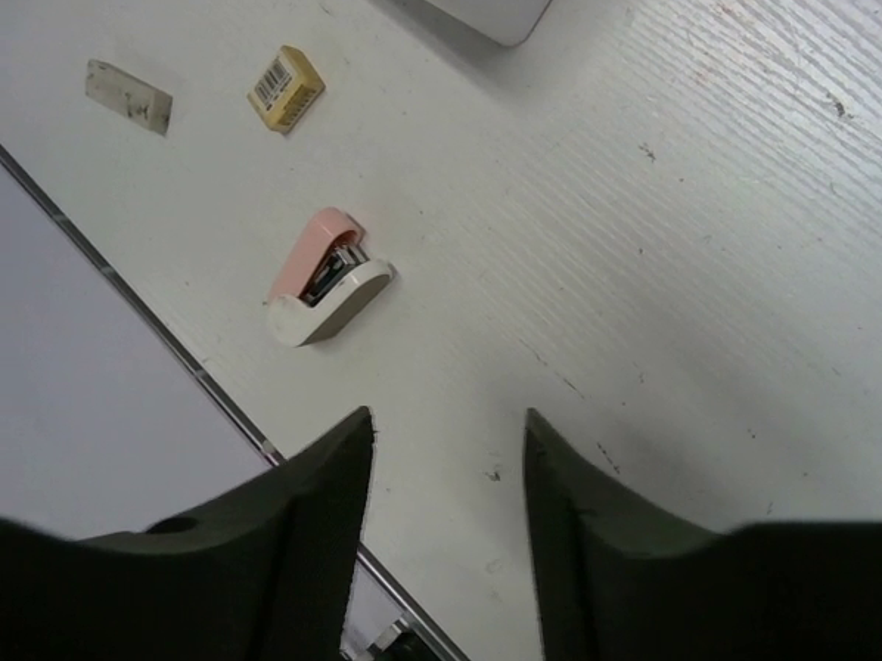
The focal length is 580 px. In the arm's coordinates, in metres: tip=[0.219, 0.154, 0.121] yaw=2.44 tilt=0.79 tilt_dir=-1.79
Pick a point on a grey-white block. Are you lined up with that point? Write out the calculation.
Grey-white block: at (112, 87)
Going straight down, the gripper lands at: (567, 346)
Error right in the image ≈ -0.256 m
Error up in the image ≈ 0.125 m
Image right, in the arm's axes = (cos(yaw), sin(yaw)) = (cos(2.44), sin(2.44)) = (-0.764, 0.645)
Image up, in the arm's axes = (-sin(yaw), cos(yaw)) = (-0.645, -0.764)
Move = error right × image right + error up × image up = -0.256 × (-0.764, 0.645) + 0.125 × (-0.645, -0.764) = (0.115, -0.261) m
New position = tip + move = (0.219, 0.154) + (0.115, -0.261) = (0.334, -0.107) m
Distance to move = √(0.115² + (-0.261)²) = 0.285 m
Lined up (within 0.02 m)? 0.285 ≥ 0.02, so no
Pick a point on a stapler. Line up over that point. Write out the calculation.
Stapler: at (326, 281)
Going straight down, the gripper lands at: (567, 346)
Error right in the image ≈ -0.111 m
Error up in the image ≈ 0.024 m
Image right, in the arm's axes = (cos(yaw), sin(yaw)) = (cos(2.44), sin(2.44)) = (-0.764, 0.645)
Image up, in the arm's axes = (-sin(yaw), cos(yaw)) = (-0.645, -0.764)
Move = error right × image right + error up × image up = -0.111 × (-0.764, 0.645) + 0.024 × (-0.645, -0.764) = (0.069, -0.090) m
New position = tip + move = (0.219, 0.154) + (0.069, -0.090) = (0.288, 0.064) m
Distance to move = √(0.069² + (-0.090)²) = 0.113 m
Lined up before moving (within 0.02 m)? 0.113 ≥ 0.02, so no
